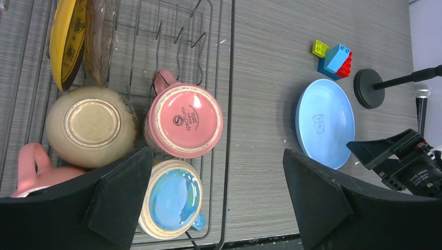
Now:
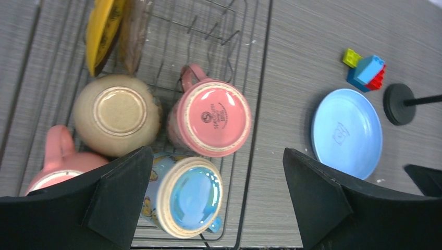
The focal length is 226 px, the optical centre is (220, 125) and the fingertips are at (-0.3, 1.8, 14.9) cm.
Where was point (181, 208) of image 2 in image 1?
[161, 211]
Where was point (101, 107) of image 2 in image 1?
[73, 120]
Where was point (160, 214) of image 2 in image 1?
[141, 218]
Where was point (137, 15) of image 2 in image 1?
[98, 26]
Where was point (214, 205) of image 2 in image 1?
[194, 204]
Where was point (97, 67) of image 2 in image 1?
[65, 81]
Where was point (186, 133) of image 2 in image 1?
[159, 138]
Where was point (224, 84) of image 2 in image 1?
[192, 87]
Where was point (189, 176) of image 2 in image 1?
[166, 179]
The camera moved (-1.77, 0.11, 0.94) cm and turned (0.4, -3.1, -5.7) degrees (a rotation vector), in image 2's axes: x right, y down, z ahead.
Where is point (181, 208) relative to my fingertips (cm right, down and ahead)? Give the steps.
In image 1: (161, 211)
Lens distortion: small, but the shift is too small to rely on once the turn is undone
Estimated depth ≈ 21.6 cm
Right of the camera = (x - centre x) · depth / focal length = (181 - 220) · 21.6 / 226 = -3.7 cm
Down from the camera = (y - centre y) · depth / focal length = (208 - 125) · 21.6 / 226 = 7.9 cm
Offset = (right, down, depth) - fingertips = (-3.7, 7.9, 21.6) - (-0.3, 1.8, 14.9) = (-3.4, 6.1, 6.7) cm
Is that point where the fingertips would close? no
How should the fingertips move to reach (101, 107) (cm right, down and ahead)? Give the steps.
In image 1: (73, 120)
Lens distortion: small, but the shift is too small to rely on once the turn is undone
Estimated depth ≈ 25.2 cm
Right of the camera ≈ -13.5 cm
Down from the camera ≈ -2.1 cm
Offset = (right, down, depth) - fingertips = (-13.5, -2.1, 25.2) - (-0.3, 1.8, 14.9) = (-13.2, -3.9, 10.3) cm
Is that point where the fingertips would close? no
